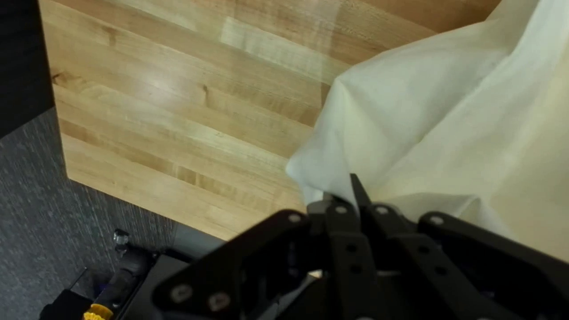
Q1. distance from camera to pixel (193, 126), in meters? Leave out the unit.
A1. 0.391

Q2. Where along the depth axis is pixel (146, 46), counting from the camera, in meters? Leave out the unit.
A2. 0.342

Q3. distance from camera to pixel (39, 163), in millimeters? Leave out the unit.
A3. 2080

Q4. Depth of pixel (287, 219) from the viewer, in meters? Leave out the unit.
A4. 0.116

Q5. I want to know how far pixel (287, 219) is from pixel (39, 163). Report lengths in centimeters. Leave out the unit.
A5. 251.3

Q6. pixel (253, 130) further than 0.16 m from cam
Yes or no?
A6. Yes.

